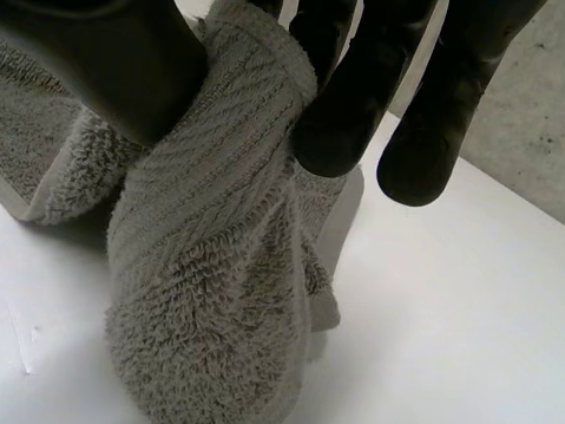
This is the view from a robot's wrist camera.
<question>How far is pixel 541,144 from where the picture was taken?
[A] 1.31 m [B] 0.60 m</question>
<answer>B</answer>
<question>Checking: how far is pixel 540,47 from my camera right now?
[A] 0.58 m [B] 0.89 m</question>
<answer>A</answer>
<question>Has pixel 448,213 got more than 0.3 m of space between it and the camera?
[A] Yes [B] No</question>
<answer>A</answer>
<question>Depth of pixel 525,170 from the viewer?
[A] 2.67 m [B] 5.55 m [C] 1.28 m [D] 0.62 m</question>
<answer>D</answer>
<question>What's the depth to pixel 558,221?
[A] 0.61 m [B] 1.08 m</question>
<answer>A</answer>
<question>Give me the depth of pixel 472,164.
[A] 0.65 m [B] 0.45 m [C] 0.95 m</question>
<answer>A</answer>
